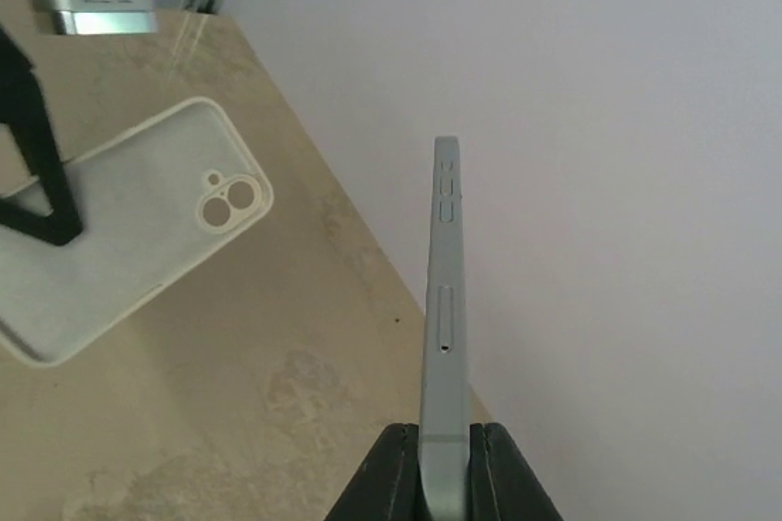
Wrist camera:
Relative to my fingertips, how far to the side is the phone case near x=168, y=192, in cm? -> 14.9 cm to the left
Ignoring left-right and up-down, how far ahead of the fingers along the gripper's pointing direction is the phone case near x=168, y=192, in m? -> approx. 0.207 m
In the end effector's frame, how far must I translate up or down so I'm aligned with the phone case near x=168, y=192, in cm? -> 2.4 cm down
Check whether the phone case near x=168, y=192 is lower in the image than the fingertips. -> no
